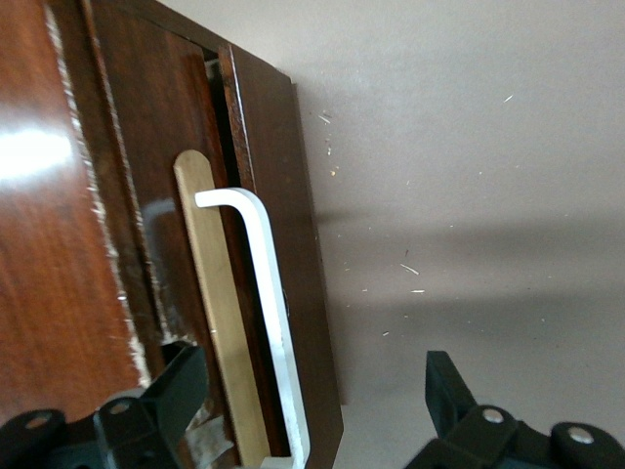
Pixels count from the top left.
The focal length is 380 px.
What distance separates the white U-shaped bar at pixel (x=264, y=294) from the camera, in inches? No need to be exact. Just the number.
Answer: 7
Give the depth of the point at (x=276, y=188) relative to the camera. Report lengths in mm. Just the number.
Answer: 254
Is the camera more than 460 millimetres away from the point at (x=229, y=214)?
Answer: no
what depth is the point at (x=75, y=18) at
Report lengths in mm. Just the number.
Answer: 131
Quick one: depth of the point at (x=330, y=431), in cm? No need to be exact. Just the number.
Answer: 32
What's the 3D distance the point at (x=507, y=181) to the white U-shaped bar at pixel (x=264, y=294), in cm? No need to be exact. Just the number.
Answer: 21
